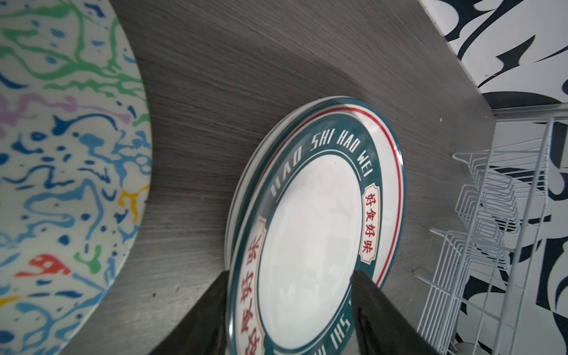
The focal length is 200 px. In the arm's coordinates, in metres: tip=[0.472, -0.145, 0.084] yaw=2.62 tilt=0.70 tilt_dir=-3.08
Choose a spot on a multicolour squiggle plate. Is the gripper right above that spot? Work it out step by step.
Multicolour squiggle plate: pixel (75, 144)
Where the gripper would land: (263, 260)
Offset right in the image ~ -0.078 m
Offset up in the image ~ 0.061 m
Image right, in the arm's axes = (cos(yaw), sin(yaw)) = (cos(2.62), sin(2.62)) = (-0.867, 0.498)
Image up, in the arm's axes = (-sin(yaw), cos(yaw)) = (-0.498, -0.867)
Move = offset right * image right + offset up * image up = -0.078 * (-0.867, 0.498) + 0.061 * (-0.498, -0.867) = (0.037, -0.092) m
New position = tip + move = (0.472, -0.145) + (0.037, -0.092) = (0.509, -0.237) m
Length of the move = sqrt(0.037**2 + (-0.092)**2) = 0.099 m
Lined up (within 0.02 m)? 0.099 >= 0.02, so no
